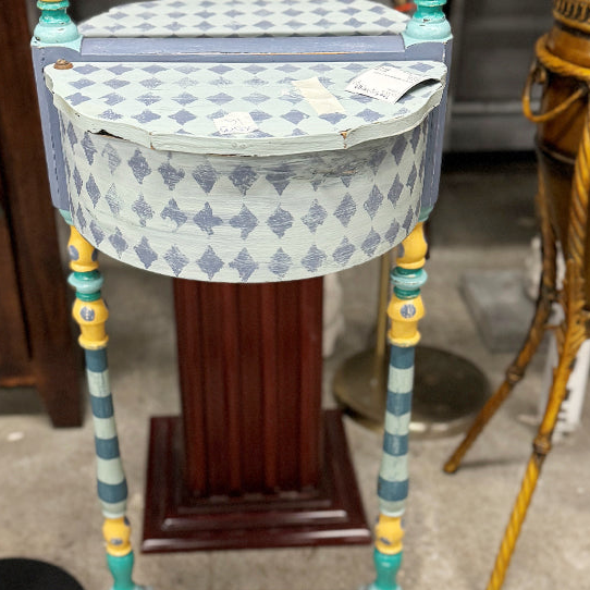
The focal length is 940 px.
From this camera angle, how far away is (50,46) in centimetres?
110

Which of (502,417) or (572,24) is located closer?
(572,24)

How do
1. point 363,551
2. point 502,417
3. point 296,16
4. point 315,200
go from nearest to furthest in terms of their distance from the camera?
point 315,200 < point 296,16 < point 363,551 < point 502,417

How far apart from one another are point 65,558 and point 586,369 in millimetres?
1173

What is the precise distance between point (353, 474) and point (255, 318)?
44 centimetres

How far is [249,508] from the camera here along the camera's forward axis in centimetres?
184

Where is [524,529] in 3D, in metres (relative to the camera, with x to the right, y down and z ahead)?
(0.46, 0.47, 1.90)

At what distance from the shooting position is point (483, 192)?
3.42 metres

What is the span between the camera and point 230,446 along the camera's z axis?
5.95ft

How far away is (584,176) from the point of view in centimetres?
150

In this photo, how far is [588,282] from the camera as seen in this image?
1.65m

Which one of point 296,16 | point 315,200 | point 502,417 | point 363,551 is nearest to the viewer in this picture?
point 315,200

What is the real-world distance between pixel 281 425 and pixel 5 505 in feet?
2.06

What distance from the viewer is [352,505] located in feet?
6.09

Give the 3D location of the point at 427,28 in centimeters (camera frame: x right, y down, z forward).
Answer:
(15, -31, 112)

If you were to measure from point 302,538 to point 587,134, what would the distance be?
2.94 feet

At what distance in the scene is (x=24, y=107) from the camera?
1.85m

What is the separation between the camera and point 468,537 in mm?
1882

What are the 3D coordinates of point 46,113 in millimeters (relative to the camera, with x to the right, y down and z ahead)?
(-296, -215, 1124)

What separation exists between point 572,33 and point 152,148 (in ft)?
2.75

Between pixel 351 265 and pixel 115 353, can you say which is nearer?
pixel 351 265

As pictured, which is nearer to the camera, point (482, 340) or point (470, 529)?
point (470, 529)

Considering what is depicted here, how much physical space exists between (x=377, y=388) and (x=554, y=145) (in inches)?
33.0
